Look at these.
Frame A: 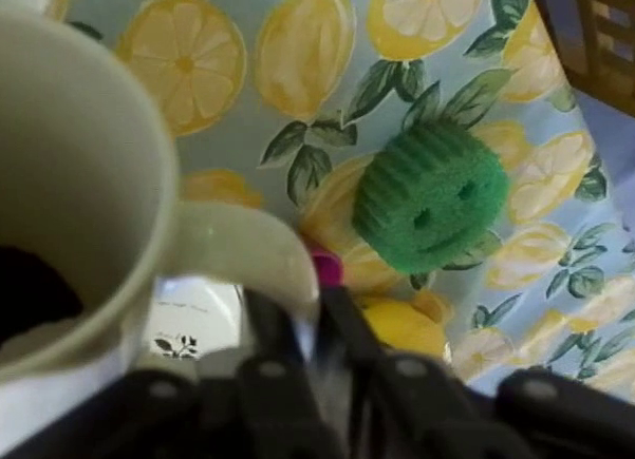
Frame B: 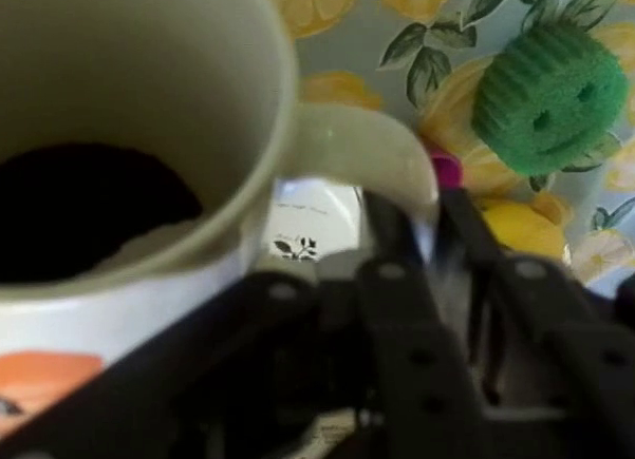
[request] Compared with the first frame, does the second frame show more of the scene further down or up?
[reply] down
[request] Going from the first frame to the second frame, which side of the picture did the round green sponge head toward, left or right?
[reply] right
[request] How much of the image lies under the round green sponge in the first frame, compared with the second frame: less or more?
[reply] less
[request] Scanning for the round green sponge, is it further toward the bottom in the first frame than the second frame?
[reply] yes
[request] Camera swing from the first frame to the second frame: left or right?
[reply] left
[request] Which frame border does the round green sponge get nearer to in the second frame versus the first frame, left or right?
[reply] right
